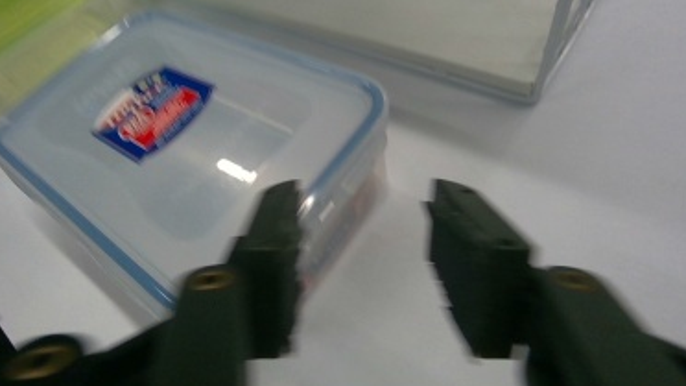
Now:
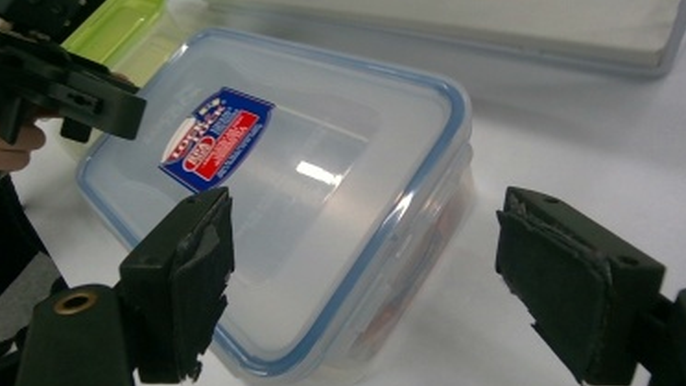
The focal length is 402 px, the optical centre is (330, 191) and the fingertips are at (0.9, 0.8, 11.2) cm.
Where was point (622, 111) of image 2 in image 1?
[504, 128]
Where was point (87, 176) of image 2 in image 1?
[3, 138]
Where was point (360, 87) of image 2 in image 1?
[295, 79]
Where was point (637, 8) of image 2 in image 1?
[518, 49]
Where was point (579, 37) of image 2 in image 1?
[476, 66]
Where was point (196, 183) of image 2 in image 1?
[134, 151]
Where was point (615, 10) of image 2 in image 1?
[503, 48]
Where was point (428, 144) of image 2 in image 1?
[351, 130]
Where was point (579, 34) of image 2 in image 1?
[477, 63]
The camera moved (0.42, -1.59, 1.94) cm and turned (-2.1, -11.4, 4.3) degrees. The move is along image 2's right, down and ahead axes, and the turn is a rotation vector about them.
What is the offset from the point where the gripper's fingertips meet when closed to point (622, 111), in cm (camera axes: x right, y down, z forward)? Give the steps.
Match in image 1: (504, 128)
Lens distortion: small
Corrected for the turn = (504, 128) rotated by (2.1, 11.4, -4.3) degrees = (604, 87)
Shift in y = 87 − 111 = -24 px
Pixels from centre = 87 − 191 = -104 px
Depth = (focal length × move down − pixels from centre × move ahead) / shift = (402 × (-1.59) − (-104) × 1.94) / (-24) = (-639.18 − (-201.76)) / (-24) = -437.42 / (-24) = 18.2 cm
Right of the camera ≈ 13.4 cm
Down from the camera ≈ -3.6 cm
Offset = (right, down, depth) − fingertips = (13.4, -3.6, 18.2) − (0.9, 0.8, 11.2) = (12.5, -4.4, 7.0) cm
Would the fingertips close on that exact spot? no
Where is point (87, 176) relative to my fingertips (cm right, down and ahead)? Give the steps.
Match in image 1: (3, 138)
Lens distortion: small, but the parallax is too slight for a reliable depth
Estimated depth ≈ 21.9 cm
Right of the camera ≈ -13.4 cm
Down from the camera ≈ -0.8 cm
Offset = (right, down, depth) − fingertips = (-13.4, -0.8, 21.9) − (0.9, 0.8, 11.2) = (-14.3, -1.6, 10.7) cm
Would the fingertips close on that exact spot? no
